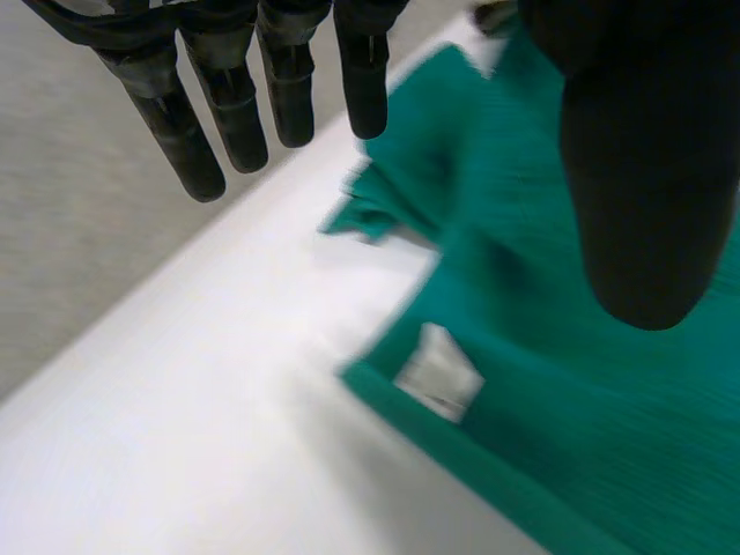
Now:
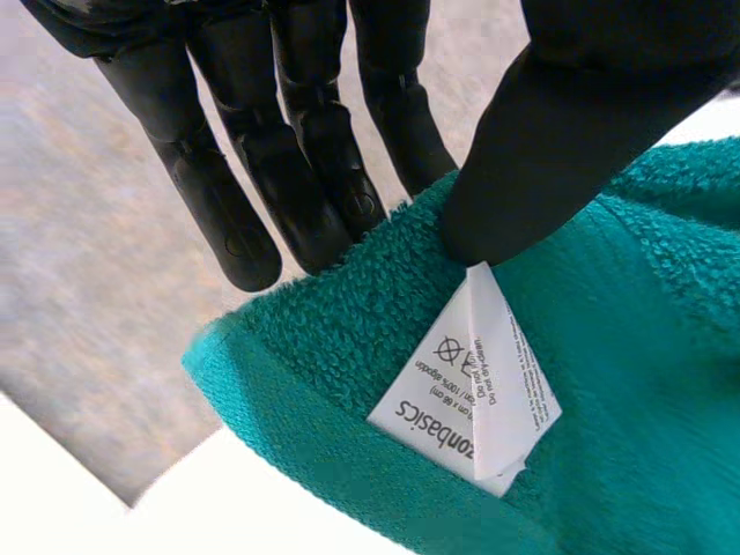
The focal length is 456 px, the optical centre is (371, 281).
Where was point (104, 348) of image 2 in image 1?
out of view
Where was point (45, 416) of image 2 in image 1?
out of view
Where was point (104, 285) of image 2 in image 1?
out of view
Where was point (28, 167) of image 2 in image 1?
out of view
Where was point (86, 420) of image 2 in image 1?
out of view
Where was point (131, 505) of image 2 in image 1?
out of view
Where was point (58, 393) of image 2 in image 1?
out of view
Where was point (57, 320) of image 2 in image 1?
out of view
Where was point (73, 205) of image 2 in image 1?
out of view
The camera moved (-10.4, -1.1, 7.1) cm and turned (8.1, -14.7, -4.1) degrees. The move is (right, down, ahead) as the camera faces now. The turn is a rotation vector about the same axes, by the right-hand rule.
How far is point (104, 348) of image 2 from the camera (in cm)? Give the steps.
Match in image 1: out of view, so can't triangulate
Depth by eye ≈ 62.4 cm
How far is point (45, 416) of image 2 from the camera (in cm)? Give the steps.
Match in image 1: out of view, so can't triangulate
Depth by eye ≈ 61.3 cm
